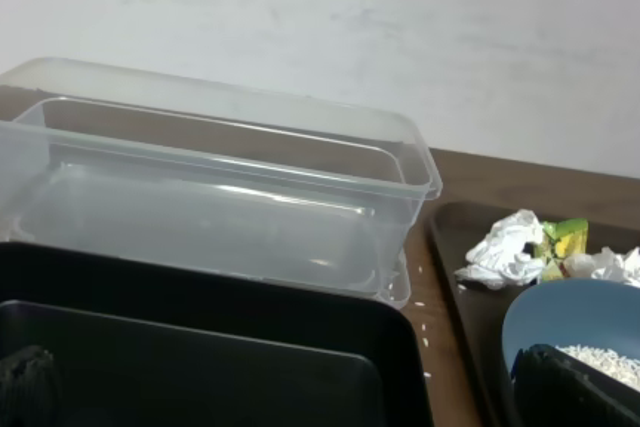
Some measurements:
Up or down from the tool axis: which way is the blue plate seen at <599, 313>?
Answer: down
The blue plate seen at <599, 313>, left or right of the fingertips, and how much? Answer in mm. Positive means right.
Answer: 219
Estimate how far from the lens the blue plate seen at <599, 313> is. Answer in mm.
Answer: 333
